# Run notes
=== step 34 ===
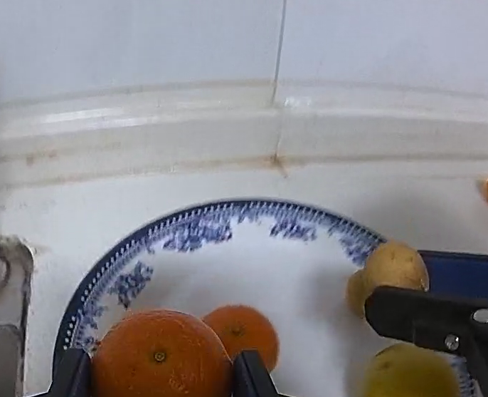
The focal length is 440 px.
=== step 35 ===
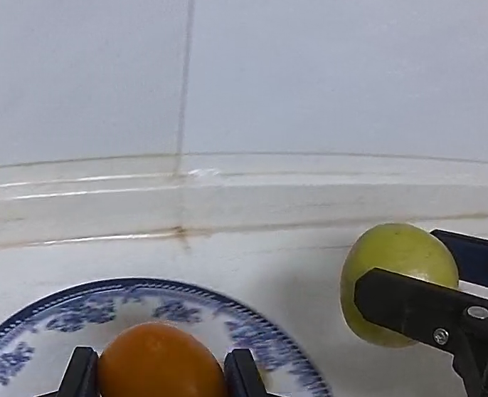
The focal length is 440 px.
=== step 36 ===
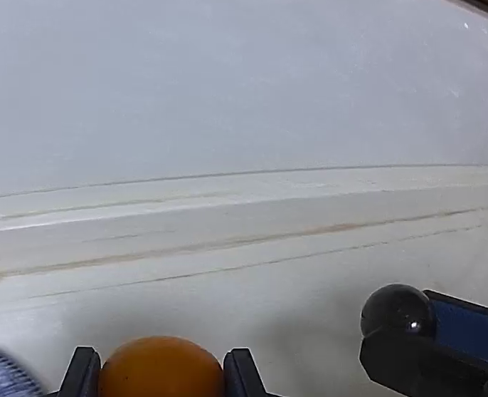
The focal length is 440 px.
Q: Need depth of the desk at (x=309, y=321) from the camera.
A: 32 centimetres
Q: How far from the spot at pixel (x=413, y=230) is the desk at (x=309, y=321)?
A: 21 centimetres
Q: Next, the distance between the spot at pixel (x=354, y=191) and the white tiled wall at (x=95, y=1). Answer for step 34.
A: 23 centimetres
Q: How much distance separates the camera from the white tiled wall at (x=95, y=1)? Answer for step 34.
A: 24 centimetres
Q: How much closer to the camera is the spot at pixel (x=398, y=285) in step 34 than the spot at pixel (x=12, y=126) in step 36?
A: 11 centimetres
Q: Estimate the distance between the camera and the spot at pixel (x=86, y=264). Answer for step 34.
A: 25 centimetres
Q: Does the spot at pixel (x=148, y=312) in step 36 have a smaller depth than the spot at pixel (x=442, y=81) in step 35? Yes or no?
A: Yes
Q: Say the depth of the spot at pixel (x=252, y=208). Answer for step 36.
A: 37 centimetres
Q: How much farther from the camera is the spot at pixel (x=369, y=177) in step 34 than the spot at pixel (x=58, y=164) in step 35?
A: 6 centimetres
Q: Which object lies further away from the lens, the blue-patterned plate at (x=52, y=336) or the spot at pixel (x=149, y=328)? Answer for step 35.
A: The blue-patterned plate at (x=52, y=336)
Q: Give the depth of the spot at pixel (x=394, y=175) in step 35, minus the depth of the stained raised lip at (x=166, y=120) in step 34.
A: 9 centimetres
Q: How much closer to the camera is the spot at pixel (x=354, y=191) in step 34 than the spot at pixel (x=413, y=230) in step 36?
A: 14 centimetres
